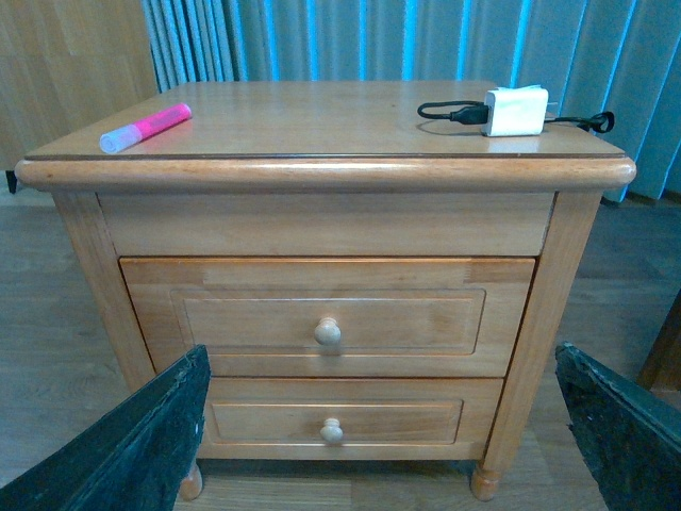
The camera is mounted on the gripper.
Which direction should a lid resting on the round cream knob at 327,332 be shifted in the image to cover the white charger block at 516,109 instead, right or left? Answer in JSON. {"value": "right"}
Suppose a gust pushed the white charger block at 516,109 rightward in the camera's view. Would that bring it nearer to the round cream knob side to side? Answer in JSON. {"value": "no"}
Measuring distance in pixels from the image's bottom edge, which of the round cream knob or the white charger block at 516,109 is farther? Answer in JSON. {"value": "the white charger block"}
